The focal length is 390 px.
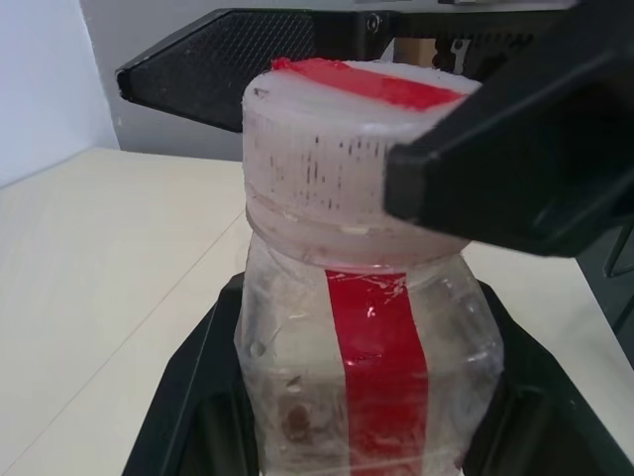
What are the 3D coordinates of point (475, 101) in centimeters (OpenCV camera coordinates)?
(2.3, -2.0, 5.7)

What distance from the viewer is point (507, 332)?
0.212 ft

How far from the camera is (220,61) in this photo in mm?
100

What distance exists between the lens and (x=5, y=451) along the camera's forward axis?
0.24 metres

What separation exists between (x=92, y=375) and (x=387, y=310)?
0.31 meters

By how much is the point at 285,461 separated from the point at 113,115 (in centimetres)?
87.6

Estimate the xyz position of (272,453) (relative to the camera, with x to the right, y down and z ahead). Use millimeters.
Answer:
(-7, 35, 62)

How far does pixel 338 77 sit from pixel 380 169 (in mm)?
21

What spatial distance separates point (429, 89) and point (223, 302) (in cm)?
5.1

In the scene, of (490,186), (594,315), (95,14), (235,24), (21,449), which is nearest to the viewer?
(490,186)

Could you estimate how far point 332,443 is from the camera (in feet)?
0.20

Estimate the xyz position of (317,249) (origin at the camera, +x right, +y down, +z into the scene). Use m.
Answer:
(0.000, 0.002, 0.058)

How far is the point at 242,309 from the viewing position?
67 mm

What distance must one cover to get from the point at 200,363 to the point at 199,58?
0.245 ft

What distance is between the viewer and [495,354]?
60 mm

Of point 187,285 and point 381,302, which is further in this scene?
point 187,285

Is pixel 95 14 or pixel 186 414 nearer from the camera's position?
pixel 186 414

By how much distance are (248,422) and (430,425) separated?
0.03 metres

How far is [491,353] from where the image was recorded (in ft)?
0.20

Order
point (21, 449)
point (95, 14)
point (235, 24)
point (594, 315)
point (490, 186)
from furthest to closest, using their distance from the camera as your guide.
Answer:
point (95, 14)
point (594, 315)
point (21, 449)
point (235, 24)
point (490, 186)

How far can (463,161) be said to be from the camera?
51 millimetres

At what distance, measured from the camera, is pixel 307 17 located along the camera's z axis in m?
0.10
